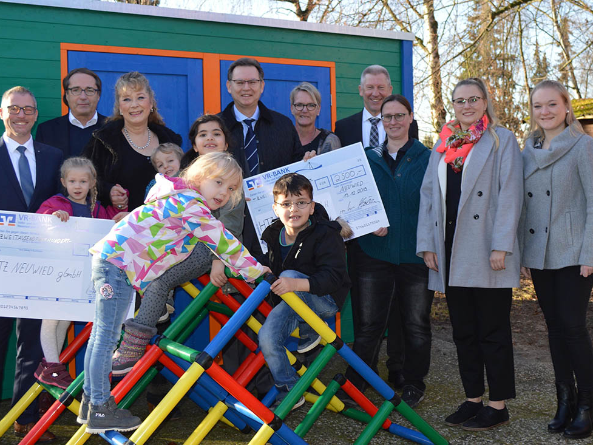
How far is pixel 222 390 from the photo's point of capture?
3151 millimetres

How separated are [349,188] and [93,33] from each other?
247 cm

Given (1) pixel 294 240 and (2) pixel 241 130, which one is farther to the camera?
(2) pixel 241 130

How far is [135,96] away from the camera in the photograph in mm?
3811

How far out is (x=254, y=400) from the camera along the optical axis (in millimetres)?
2804

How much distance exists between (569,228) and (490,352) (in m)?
0.86

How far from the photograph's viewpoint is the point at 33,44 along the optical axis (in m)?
4.55

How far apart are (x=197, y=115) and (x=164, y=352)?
2.56 meters

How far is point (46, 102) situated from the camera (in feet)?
15.2

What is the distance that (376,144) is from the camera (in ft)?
14.5

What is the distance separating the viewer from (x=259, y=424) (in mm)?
3076

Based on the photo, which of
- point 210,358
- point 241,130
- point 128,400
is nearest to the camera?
point 210,358

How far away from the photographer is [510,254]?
351 centimetres

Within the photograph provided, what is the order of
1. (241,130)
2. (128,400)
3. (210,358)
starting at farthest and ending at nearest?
(241,130)
(128,400)
(210,358)

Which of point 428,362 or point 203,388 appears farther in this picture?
point 428,362

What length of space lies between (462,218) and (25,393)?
2.86 meters

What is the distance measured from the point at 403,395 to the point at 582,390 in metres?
1.14

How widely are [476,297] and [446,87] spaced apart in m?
10.9

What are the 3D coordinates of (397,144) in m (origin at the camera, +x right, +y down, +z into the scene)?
(0.68, -0.52, 4.07)

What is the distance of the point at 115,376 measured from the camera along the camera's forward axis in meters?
3.16

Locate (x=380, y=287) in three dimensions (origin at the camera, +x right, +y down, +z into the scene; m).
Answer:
(0.57, 0.44, 4.10)

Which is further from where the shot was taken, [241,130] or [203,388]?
[241,130]

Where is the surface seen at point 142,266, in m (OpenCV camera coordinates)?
(-0.73, 0.21, 2.85)
